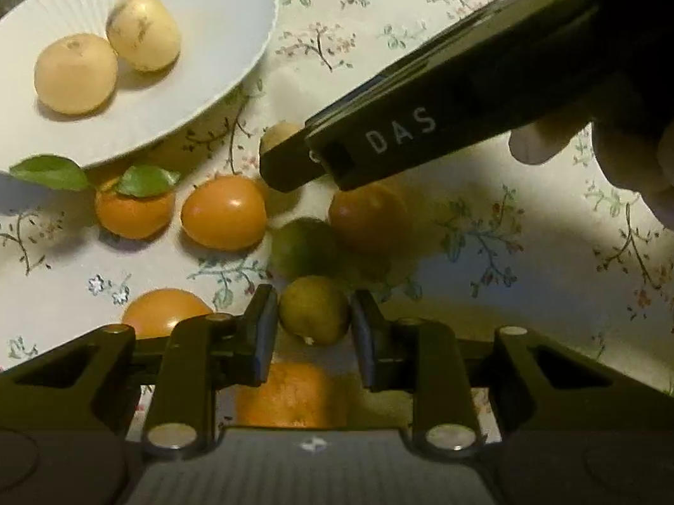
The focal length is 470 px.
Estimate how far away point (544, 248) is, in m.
0.194
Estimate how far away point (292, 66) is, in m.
0.272
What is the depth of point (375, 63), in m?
0.272
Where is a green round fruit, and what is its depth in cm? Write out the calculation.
Location: (314, 304)
Edges: (314, 275), (314, 344)
Size in pixels = 344 - 275 = 69 px
True size ≈ 2.4 cm
Depth = focal length · true size / size in pixels = 470 · 2.4 / 69 = 16.3 cm
